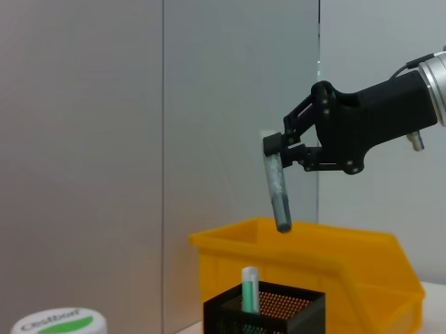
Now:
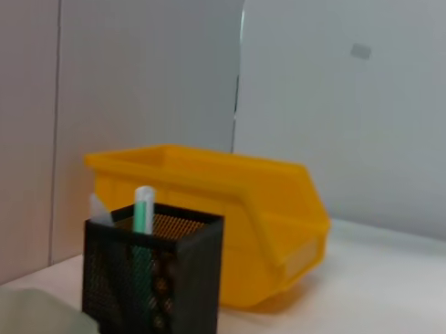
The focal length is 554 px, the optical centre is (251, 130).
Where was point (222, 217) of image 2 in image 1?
[323, 294]
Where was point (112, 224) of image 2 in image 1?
[224, 304]
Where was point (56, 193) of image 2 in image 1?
[164, 271]
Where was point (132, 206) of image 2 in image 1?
[240, 286]
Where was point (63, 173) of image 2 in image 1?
[170, 252]
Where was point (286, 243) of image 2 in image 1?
[382, 312]
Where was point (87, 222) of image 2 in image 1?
[204, 304]
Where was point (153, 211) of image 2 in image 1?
[258, 289]
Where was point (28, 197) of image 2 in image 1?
[142, 276]
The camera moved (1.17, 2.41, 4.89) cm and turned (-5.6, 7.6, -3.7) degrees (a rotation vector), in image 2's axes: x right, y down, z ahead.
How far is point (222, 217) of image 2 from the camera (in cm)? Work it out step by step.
Match in image 1: (323, 294)
Lens distortion: small
Without the rotation = (323, 294) rotated by (5.6, -7.6, 3.7) degrees = (240, 237)
Parallax in y = 237 − 217 = 20 px
Pixels from centre = 237 − 130 = 107 px
Depth = (focal length × move down − pixels from centre × move ahead) / parallax = (554 × 2.41 − 107 × 4.89) / 20 = (1335.14 − 523.23) / 20 = 811.91 / 20 = 40.6 cm
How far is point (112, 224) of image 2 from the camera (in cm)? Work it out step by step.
Match in image 1: (224, 304)
Lens distortion: small
Without the rotation = (224, 304) rotated by (5.6, -7.6, 3.7) degrees = (142, 244)
Parallax in x = 142 − 112 = 30 px
Pixels from centre = 142 − 251 = -109 px
Depth = (focal length × move right − pixels from centre × move ahead) / parallax = (554 × 1.17 − (-109) × 4.89) / 30 = (648.18 − (-533.01)) / 30 = 1181.19 / 30 = 39.4 cm
